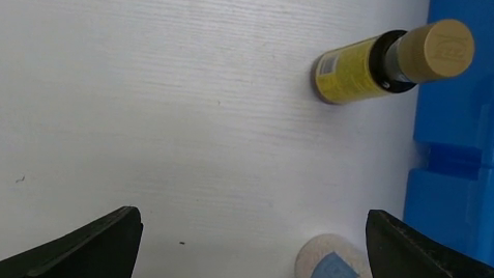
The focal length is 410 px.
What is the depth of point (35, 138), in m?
0.299
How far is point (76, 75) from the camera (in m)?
0.299
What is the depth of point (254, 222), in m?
0.342
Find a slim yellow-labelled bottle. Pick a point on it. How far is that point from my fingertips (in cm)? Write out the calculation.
Where the fingertips would meet: pixel (250, 217), depth ≈ 14.9 cm
Slim yellow-labelled bottle: pixel (389, 63), depth ≈ 22.1 cm
Forward = object depth - fingertip depth = 22.1 - 14.9 = 7.2 cm
Right of the fingertips ≈ 7.3 cm
Down from the fingertips ≈ -7.6 cm
Distance = √(forward² + right² + down²) = √(7.2² + 7.3² + (-7.6)²) = 12.8 cm
